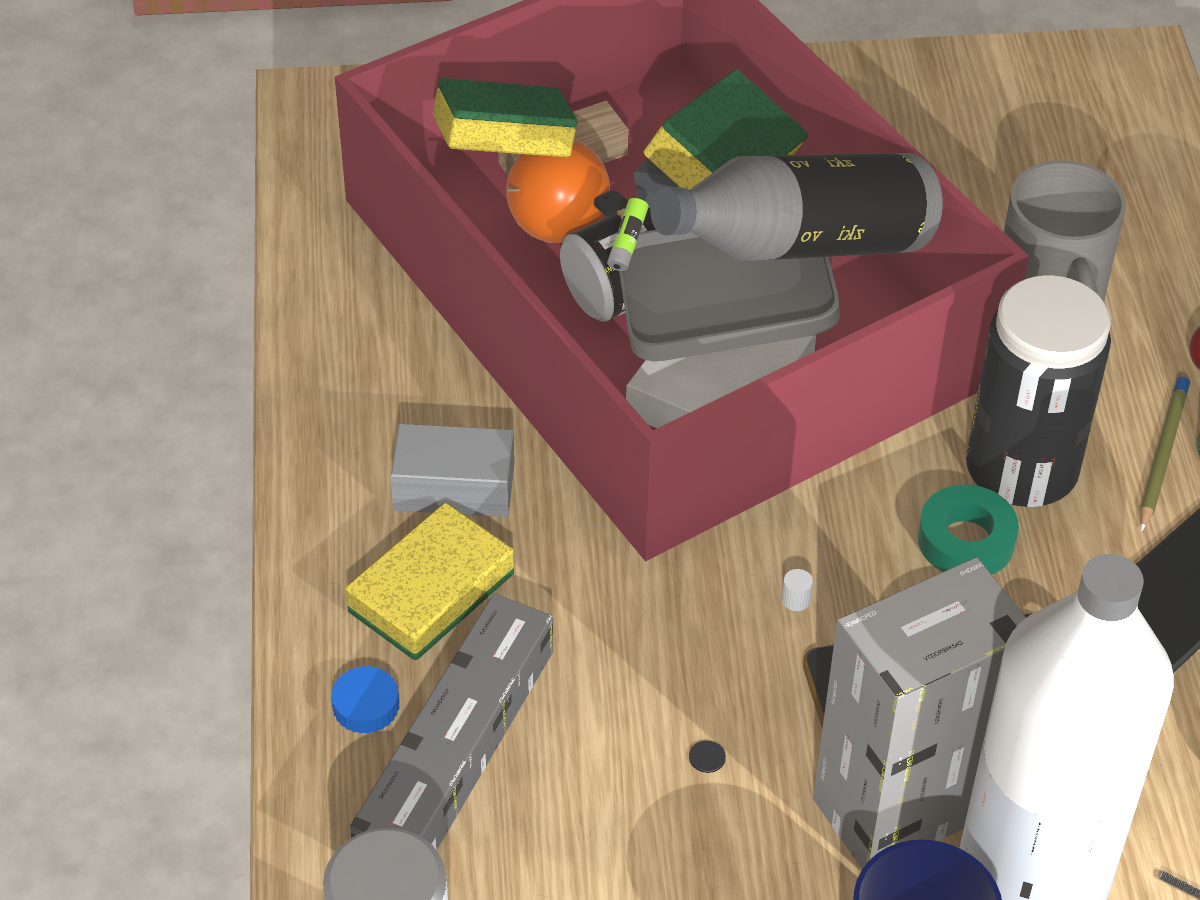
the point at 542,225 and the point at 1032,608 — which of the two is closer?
the point at 1032,608

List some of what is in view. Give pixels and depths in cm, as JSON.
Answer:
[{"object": "coin", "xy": [707, 756], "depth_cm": 153.8}, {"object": "sponge", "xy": [430, 580], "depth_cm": 159.4}]

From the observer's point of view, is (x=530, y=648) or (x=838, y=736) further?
(x=530, y=648)

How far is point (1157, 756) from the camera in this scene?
1544 mm

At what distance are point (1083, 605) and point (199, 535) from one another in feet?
4.866

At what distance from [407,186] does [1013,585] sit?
49.3 cm

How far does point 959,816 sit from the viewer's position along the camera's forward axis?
58.79 inches

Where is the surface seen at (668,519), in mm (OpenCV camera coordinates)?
(44, 45, 1620)

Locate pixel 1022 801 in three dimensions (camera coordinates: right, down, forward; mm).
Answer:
(224, 187, 1333)

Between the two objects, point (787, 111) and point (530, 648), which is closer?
point (530, 648)

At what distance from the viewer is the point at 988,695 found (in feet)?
4.591

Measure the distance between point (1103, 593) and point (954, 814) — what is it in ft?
0.965

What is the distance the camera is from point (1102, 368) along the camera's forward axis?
5.200 feet

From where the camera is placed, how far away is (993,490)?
166.4cm

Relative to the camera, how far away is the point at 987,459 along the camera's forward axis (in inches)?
64.95

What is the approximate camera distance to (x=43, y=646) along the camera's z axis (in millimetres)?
2487

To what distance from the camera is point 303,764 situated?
5.034ft

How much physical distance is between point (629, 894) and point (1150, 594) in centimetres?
40.0
